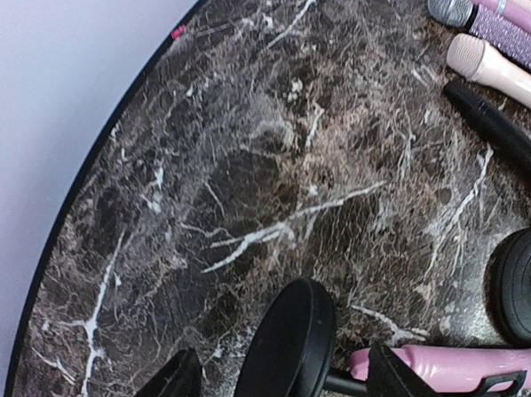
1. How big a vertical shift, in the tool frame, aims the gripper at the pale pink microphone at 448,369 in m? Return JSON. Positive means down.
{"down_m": 0.074}
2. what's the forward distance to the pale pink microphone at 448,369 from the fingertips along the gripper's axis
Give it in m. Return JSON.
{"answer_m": 0.035}
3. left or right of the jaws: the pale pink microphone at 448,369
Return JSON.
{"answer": "right"}
